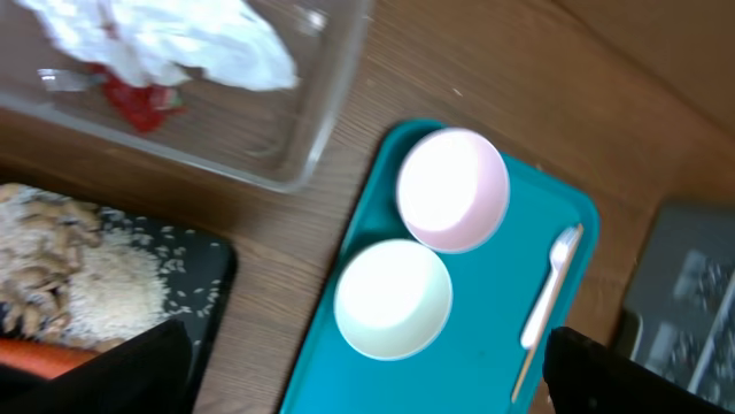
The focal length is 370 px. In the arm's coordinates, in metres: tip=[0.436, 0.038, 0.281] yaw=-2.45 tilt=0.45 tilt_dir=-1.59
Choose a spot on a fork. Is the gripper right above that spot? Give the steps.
Fork: pixel (567, 240)
Where the gripper would land: (279, 208)
Offset right in the image ≈ 0.348 m
Offset up in the image ≈ -0.048 m
Image right, in the arm's axes = (cos(yaw), sin(yaw)) = (cos(-2.45), sin(-2.45)) = (-0.770, -0.638)
Image up, in the arm's axes = (-sin(yaw), cos(yaw)) = (0.638, -0.770)
Move = offset right * image right + offset up * image up = 0.348 * (-0.770, -0.638) + (-0.048) * (0.638, -0.770) = (-0.299, -0.185) m
Target = tip + move = (0.436, 0.038) + (-0.299, -0.185) = (0.137, -0.147) m
Length of the move = sqrt((-0.299)^2 + (-0.185)^2) = 0.352 m
Lined up (within 0.02 m)? 0.352 >= 0.02, so no
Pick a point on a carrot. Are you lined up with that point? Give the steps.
Carrot: pixel (44, 360)
Where the gripper would land: (279, 208)
Offset right in the image ≈ -0.196 m
Offset up in the image ≈ -0.122 m
Image right, in the arm's axes = (cos(yaw), sin(yaw)) = (cos(-2.45), sin(-2.45)) = (-0.770, -0.638)
Image up, in the arm's axes = (-sin(yaw), cos(yaw)) = (0.638, -0.770)
Move = offset right * image right + offset up * image up = -0.196 * (-0.770, -0.638) + (-0.122) * (0.638, -0.770) = (0.073, 0.219) m
Target = tip + move = (0.436, 0.038) + (0.073, 0.219) = (0.509, 0.257) m
Length of the move = sqrt(0.073^2 + 0.219^2) = 0.231 m
Lined up (within 0.02 m)? 0.231 >= 0.02, so no
